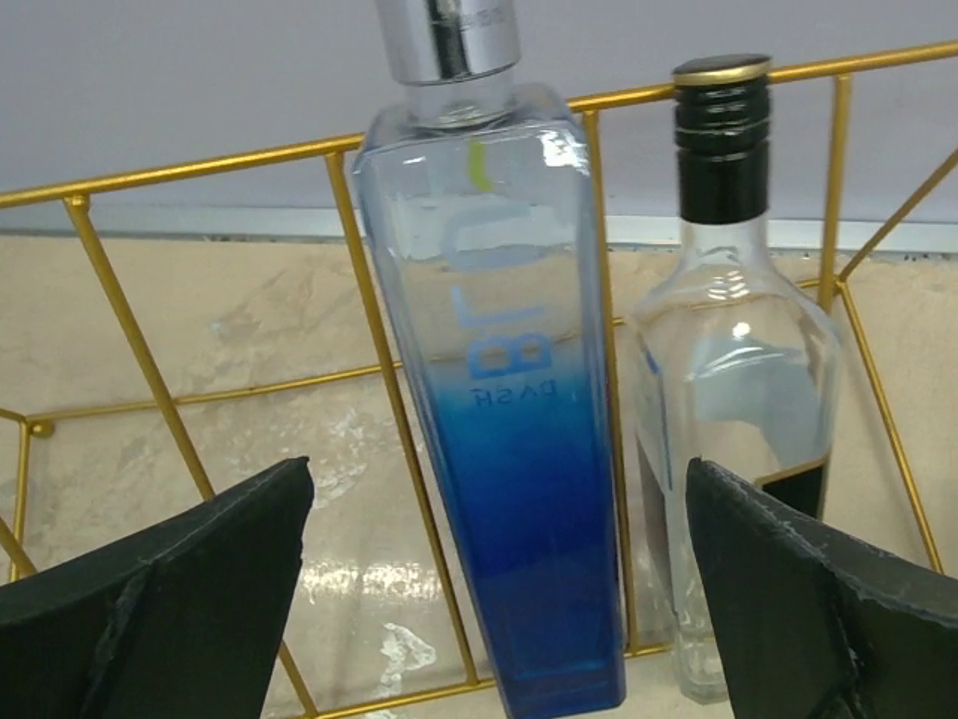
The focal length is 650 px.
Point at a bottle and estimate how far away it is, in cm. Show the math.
Position in the image: (735, 358)
Edges: (637, 383), (835, 372)
Span in pixels = √((835 - 637)² + (383 - 372)²) = 198 px
Physical span ≈ 6.7 cm
Depth = focal length · physical span / span in pixels = 650 · 6.7 / 198 = 22.0 cm
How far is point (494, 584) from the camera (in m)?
0.252
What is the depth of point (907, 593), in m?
0.073
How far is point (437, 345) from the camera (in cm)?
18.7
